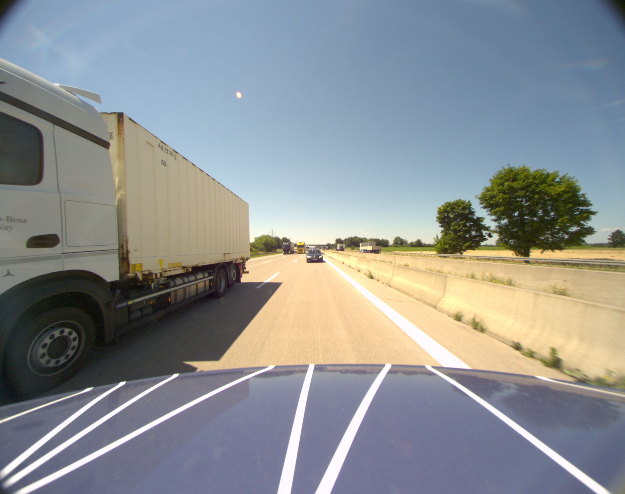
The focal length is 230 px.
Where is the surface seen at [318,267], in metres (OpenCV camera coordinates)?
(0.46, 1.76, 18.79)

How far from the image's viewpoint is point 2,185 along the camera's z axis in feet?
7.92

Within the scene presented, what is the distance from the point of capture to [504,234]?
30.0 metres

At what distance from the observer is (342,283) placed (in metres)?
10.5

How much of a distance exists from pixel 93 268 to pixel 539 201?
34690 mm

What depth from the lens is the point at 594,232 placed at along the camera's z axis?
81.9ft

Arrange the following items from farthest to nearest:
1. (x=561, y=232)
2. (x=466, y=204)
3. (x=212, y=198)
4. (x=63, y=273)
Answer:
(x=466, y=204) > (x=561, y=232) > (x=212, y=198) > (x=63, y=273)

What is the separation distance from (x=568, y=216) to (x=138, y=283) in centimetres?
3955

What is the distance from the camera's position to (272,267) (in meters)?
20.5

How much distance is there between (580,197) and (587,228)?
3442 millimetres

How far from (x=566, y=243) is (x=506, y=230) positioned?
562 centimetres

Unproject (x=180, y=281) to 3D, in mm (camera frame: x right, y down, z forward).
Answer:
(-3403, 896, 5801)

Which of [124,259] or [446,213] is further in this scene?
[446,213]

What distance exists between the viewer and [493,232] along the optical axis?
3131 centimetres

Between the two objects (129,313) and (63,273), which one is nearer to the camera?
(63,273)

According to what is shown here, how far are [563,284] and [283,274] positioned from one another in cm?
1241

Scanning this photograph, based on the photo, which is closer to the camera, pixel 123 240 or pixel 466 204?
pixel 123 240

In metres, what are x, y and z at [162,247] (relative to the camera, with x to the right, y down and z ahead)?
(-3.04, 0.01, 4.56)

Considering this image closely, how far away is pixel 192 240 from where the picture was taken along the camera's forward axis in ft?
18.9

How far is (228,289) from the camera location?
323 inches

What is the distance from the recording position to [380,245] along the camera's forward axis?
191ft

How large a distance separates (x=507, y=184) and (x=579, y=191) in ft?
22.2

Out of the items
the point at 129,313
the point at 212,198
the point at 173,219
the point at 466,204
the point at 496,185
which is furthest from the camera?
the point at 466,204
